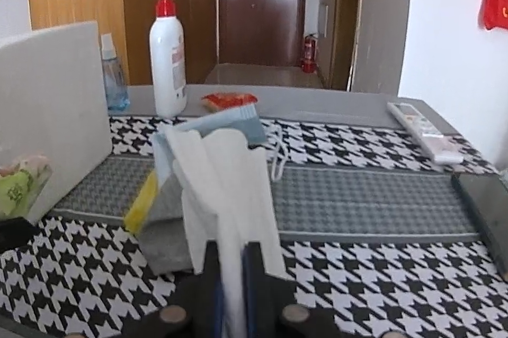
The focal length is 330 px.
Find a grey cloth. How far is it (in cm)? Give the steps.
Location: (162, 240)
Edges: (157, 196), (167, 273)
Span in pixels = √((167 - 157)² + (273 - 196)²) = 78 px
Real span ≈ 5.6 cm
Distance from the camera = focal length × real span / span in pixels = 330 × 5.6 / 78 = 23.7 cm
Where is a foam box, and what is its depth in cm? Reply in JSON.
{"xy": [29, 94], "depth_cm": 23.3}
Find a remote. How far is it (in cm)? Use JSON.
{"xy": [427, 135], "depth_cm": 38.2}
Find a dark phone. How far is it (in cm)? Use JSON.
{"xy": [480, 200], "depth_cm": 26.6}
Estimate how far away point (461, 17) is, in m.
1.038
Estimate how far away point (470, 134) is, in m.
1.303
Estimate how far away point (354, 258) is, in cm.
23.2
